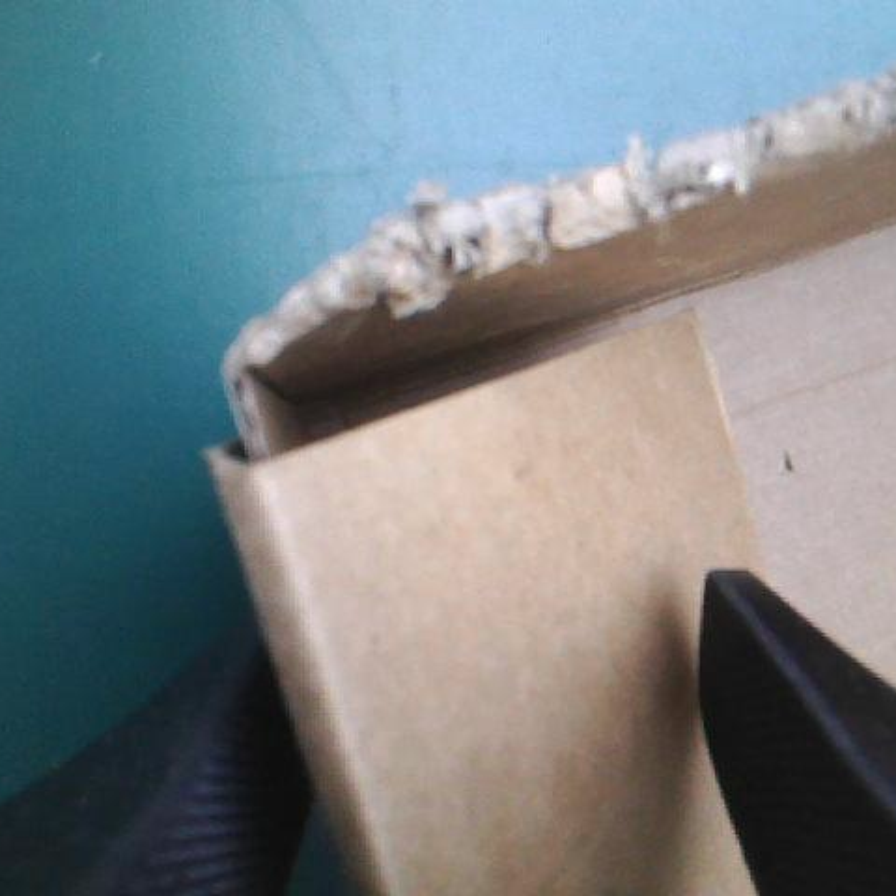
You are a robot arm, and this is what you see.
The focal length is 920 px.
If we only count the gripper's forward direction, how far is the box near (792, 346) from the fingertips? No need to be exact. ~0.07 m
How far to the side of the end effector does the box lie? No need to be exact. Right 0.06 m
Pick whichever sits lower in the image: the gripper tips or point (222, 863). Point (222, 863)
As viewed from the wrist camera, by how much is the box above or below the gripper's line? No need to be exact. Up 0.02 m
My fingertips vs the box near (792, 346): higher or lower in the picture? Lower
